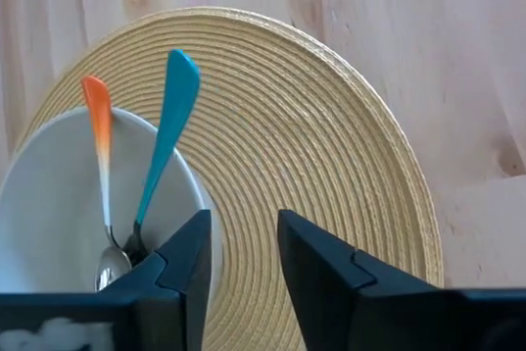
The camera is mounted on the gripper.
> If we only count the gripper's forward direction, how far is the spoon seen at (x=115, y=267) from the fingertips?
Estimated 3.7 inches.
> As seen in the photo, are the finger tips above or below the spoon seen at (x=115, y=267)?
In the photo, the finger tips are above the spoon seen at (x=115, y=267).
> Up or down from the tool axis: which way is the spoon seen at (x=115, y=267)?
The gripper should go down.
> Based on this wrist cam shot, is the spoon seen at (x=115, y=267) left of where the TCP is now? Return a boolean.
true
